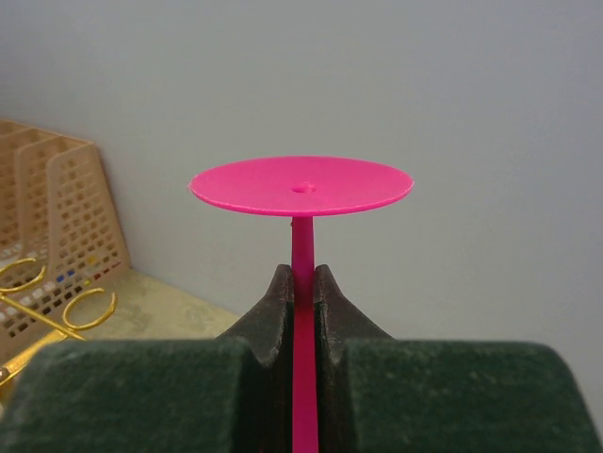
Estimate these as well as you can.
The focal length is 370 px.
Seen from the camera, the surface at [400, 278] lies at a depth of 484 mm.
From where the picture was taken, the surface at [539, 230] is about 375 mm away.
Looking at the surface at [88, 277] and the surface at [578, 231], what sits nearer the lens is the surface at [578, 231].
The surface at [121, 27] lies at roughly 501 mm from the camera.
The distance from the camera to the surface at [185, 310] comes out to 689 mm.
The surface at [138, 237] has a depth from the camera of 727 mm.
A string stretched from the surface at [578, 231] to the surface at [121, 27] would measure 609 mm.
